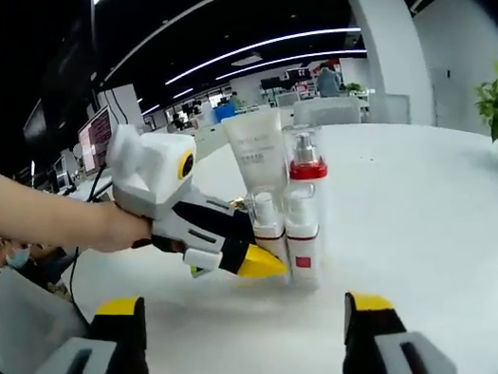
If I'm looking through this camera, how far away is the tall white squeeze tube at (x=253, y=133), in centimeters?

The tall white squeeze tube at (x=253, y=133) sits about 18.6 cm away.

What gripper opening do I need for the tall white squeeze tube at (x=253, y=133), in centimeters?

I'd estimate 5.1 cm.

